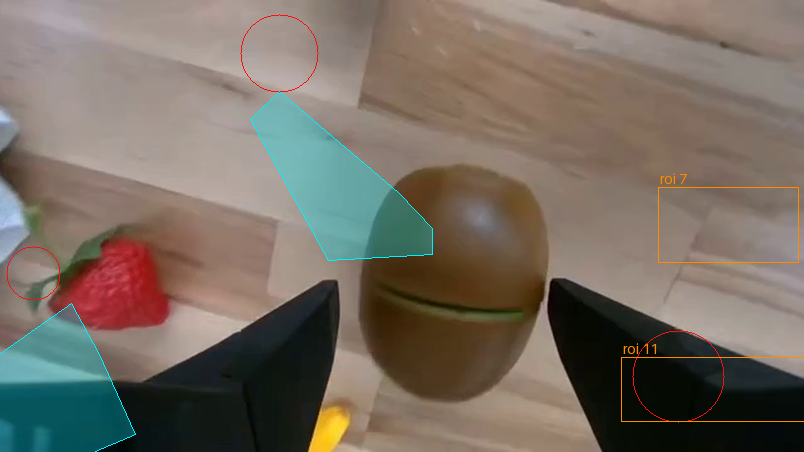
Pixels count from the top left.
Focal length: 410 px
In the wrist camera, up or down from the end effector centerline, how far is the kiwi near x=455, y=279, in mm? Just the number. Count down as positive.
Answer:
-10
